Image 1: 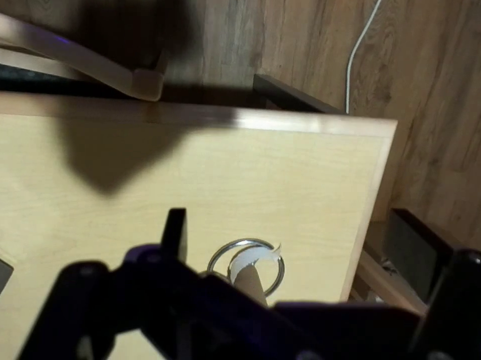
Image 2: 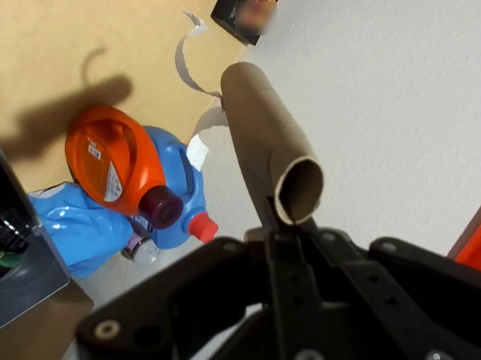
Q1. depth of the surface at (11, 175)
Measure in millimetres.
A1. 338

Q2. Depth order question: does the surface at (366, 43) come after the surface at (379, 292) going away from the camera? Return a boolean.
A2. True

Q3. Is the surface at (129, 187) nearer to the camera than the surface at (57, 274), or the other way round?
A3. surface at (57, 274)

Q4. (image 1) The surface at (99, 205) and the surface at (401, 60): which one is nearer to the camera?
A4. surface at (99, 205)

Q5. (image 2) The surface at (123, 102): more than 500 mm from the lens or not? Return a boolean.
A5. True

